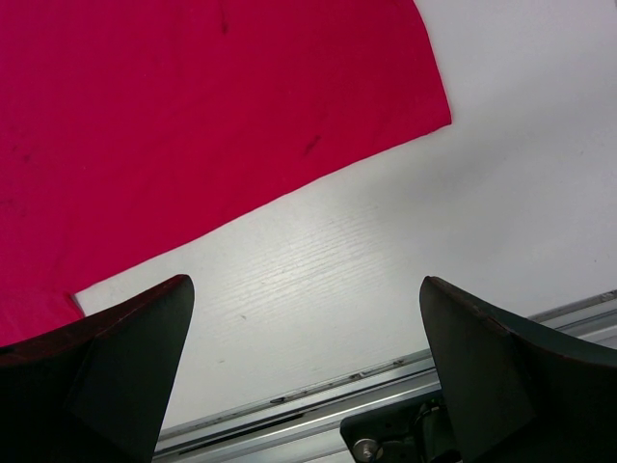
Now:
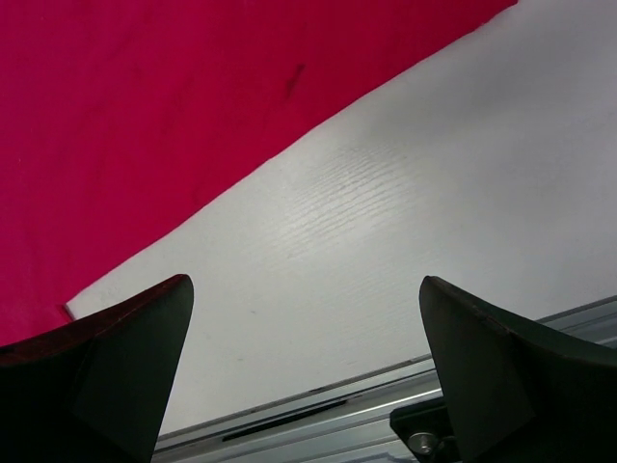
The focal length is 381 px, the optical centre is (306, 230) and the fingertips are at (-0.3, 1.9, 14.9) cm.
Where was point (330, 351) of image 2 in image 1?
[298, 360]
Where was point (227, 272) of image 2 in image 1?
[230, 279]
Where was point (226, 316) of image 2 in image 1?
[219, 319]
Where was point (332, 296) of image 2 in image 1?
[309, 308]
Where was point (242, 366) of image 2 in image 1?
[222, 367]
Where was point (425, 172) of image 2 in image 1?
[391, 219]
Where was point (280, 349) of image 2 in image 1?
[256, 355]
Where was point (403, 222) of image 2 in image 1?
[372, 253]
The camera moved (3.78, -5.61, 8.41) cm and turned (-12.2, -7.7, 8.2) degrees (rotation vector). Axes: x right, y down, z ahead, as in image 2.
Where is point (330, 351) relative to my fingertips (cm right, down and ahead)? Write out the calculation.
In image 1: (298, 360)
Lens distortion: small
With the camera's turn undone = (298, 360) rotated by (12.2, 7.7, -8.2) degrees = (361, 271)
Parallax in y = 271 - 351 = -80 px
Pixels from centre = 271 - 230 = 41 px
Depth = (focal length × move down - pixels from centre × move ahead) / parallax = (381 × (-5.61) - 41 × 8.41) / (-80) = (-2137.41 - 344.81) / (-80) = -2482.22 / (-80) = 31.0 cm
Right of the camera = (x - centre x) × depth / focal length = (330 - 306) × 31.0 / 381 = 2.0 cm
Down from the camera = (y - centre y) × depth / focal length = (351 - 230) × 31.0 / 381 = 9.8 cm
Offset = (right, down, depth) - fingertips = (2.0, 9.8, 31.0) - (-0.3, 1.9, 14.9) = (2.3, 7.9, 16.1) cm
Would closing now pinch that exact spot? no
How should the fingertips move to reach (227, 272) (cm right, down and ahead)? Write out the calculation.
In image 1: (230, 279)
Lens distortion: small
With the camera's turn undone = (230, 279) rotated by (12.2, 7.7, -8.2) degrees = (284, 204)
Parallax in y = 204 - 272 = -68 px
Pixels from centre = 204 - 230 = -26 px
Depth = (focal length × move down - pixels from centre × move ahead) / parallax = (381 × (-5.61) - (-26) × 8.41) / (-68) = (-2137.41 - (-218.66)) / (-68) = -1918.75 / (-68) = 28.2 cm
Right of the camera = (x - centre x) × depth / focal length = (227 - 306) × 28.2 / 381 = -5.8 cm
Down from the camera = (y - centre y) × depth / focal length = (272 - 230) × 28.2 / 381 = 3.1 cm
Offset = (right, down, depth) - fingertips = (-5.8, 3.1, 28.2) - (-0.3, 1.9, 14.9) = (-5.5, 1.2, 13.3) cm
Would closing now pinch that exact spot? no
